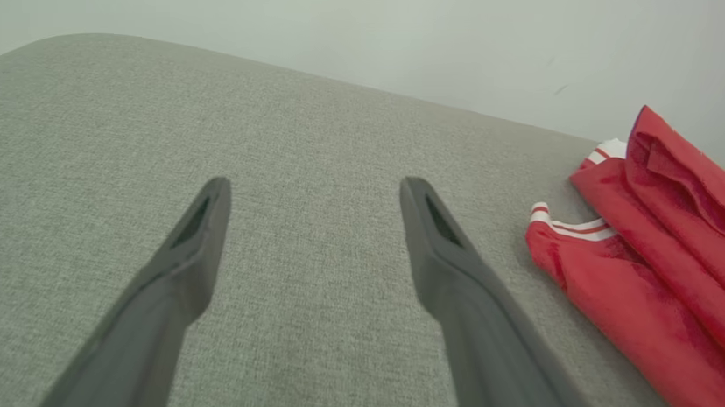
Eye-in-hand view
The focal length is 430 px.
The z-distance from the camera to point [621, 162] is 31.1 cm.
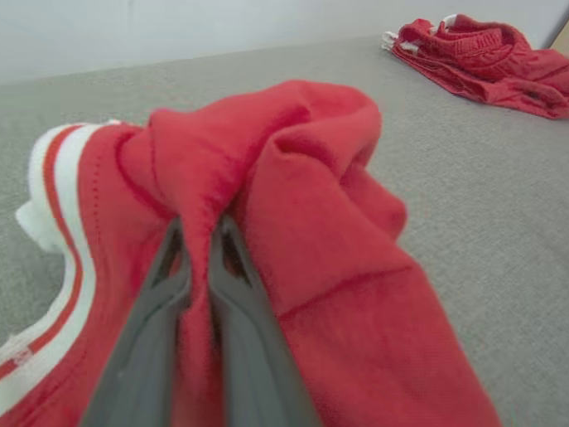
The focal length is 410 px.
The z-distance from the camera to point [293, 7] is 55.0 cm.
